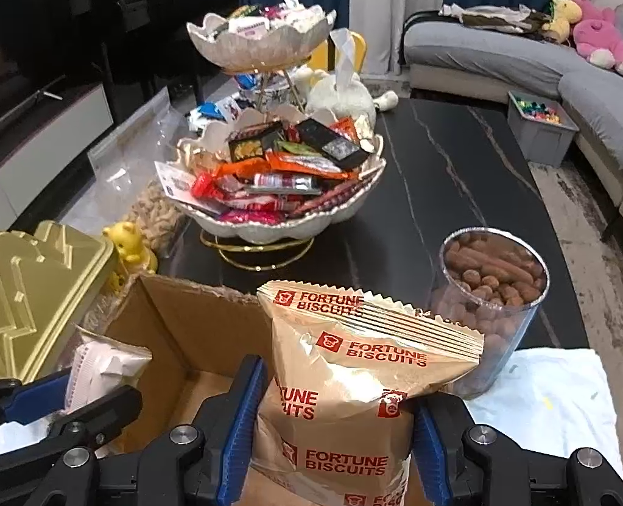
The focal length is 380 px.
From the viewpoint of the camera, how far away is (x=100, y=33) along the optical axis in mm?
1230

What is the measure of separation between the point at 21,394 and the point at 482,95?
6.095 feet

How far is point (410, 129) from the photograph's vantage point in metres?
0.749

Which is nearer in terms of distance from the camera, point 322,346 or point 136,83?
point 322,346

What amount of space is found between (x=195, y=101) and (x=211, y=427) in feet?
7.361

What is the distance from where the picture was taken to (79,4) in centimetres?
118.8

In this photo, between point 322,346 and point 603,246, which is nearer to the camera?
point 322,346

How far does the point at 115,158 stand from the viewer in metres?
0.449

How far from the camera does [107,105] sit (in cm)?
140.5

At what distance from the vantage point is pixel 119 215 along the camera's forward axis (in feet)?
1.618

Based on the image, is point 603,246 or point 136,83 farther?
point 136,83

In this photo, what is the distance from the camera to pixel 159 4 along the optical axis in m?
1.383

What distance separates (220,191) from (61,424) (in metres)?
0.354

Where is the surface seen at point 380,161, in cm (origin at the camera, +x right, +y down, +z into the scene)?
(8.3, -11.2, 44.4)

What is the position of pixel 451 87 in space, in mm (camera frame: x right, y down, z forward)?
(643, -779, 1547)

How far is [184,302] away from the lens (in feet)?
0.899

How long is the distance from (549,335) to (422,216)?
0.255m
